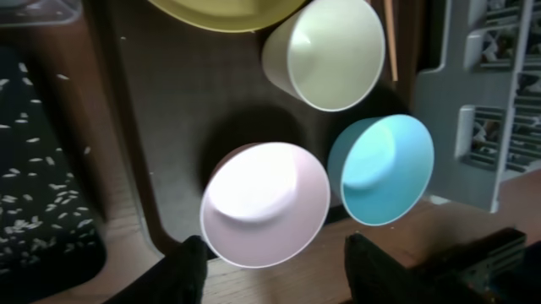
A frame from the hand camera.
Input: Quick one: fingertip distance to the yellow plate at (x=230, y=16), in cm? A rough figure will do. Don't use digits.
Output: twenty centimetres
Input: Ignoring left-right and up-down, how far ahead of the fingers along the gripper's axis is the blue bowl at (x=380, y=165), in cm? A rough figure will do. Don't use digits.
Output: twenty-two centimetres
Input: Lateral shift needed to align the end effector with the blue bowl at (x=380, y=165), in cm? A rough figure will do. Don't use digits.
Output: right thirteen centimetres
